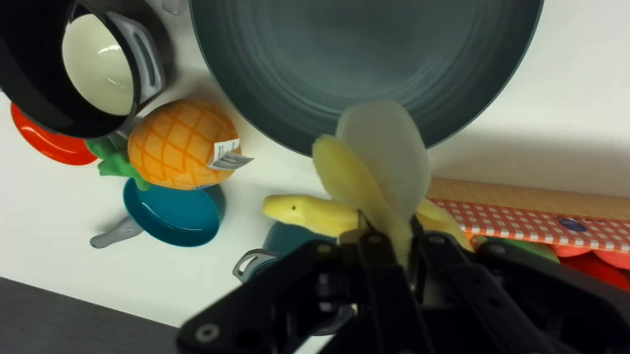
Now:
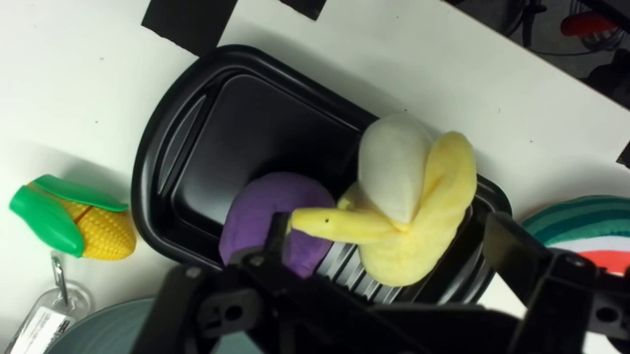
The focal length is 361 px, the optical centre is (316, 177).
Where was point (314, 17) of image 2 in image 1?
out of view
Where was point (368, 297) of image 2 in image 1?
out of view
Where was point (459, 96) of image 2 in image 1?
out of view
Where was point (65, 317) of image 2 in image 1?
out of view
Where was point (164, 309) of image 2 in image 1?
on the gripper
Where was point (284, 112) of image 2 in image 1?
out of view
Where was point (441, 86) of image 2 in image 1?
out of view
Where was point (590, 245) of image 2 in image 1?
out of view
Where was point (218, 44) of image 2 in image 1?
out of view
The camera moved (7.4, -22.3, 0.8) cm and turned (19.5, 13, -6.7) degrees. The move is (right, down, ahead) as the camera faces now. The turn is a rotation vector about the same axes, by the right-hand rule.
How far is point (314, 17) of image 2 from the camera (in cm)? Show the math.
Match in image 1: out of view, so can't triangulate
Depth ≈ 23.7 cm
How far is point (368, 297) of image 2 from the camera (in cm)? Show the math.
Match in image 1: out of view, so can't triangulate
Depth ≈ 28.0 cm
